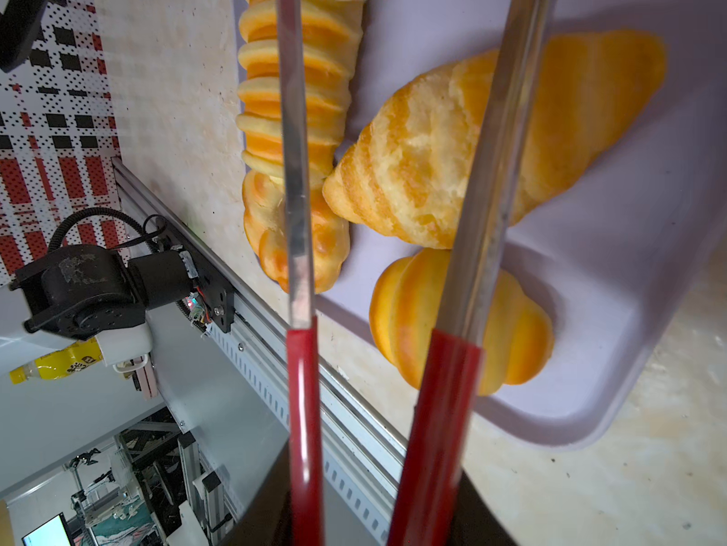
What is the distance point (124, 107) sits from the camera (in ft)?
1.443

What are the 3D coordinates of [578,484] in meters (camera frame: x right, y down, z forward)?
(0.109, 0.100, 0.156)

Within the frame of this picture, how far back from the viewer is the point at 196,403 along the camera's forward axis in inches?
23.60

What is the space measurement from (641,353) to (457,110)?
108mm

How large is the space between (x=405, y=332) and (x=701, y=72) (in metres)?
0.125

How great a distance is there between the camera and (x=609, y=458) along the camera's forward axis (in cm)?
14.3

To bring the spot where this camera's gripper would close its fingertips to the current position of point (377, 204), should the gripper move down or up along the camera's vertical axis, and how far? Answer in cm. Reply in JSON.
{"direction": "up", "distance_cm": 7.8}

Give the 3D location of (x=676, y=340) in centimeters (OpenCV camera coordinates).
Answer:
(11.9, 2.4, 11.5)

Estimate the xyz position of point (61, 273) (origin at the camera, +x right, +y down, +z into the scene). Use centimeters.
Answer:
(-29.3, 0.0, 29.7)

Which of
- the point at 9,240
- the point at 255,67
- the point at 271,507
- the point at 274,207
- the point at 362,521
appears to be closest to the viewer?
the point at 271,507

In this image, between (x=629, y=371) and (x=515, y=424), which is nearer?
(x=629, y=371)

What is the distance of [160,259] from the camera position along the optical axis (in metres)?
0.370

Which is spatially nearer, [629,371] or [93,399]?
[629,371]

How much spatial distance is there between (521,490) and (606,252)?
5.50 inches

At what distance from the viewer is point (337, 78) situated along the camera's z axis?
0.490ft

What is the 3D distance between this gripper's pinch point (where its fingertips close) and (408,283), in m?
0.065

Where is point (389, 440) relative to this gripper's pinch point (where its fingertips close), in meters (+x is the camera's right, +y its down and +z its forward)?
(0.022, 0.076, 0.150)

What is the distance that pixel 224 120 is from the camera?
278mm

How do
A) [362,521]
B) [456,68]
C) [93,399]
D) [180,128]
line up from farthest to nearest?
[93,399]
[180,128]
[362,521]
[456,68]

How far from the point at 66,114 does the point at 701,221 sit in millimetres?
736

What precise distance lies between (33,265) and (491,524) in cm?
42.0

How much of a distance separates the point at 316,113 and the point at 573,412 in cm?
18.2

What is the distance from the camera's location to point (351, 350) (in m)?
0.248

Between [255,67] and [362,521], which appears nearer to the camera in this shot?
[255,67]

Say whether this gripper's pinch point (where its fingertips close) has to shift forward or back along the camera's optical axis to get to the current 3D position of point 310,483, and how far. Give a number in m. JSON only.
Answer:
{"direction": "back", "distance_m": 0.036}

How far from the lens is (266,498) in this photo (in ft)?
0.222

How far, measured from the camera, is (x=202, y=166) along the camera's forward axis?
0.330 metres
